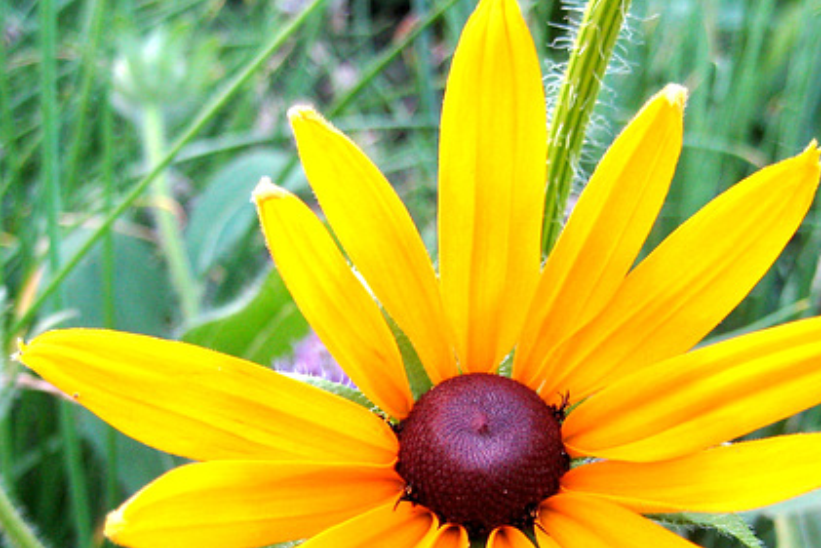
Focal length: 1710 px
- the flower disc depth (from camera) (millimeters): 176
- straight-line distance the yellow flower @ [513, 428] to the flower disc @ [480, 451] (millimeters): 6
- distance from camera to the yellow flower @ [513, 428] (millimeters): 180
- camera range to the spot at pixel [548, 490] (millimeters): 182
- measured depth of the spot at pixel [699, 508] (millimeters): 168
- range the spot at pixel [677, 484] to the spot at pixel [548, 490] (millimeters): 15
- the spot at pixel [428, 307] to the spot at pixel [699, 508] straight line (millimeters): 37
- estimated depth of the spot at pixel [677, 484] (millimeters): 173
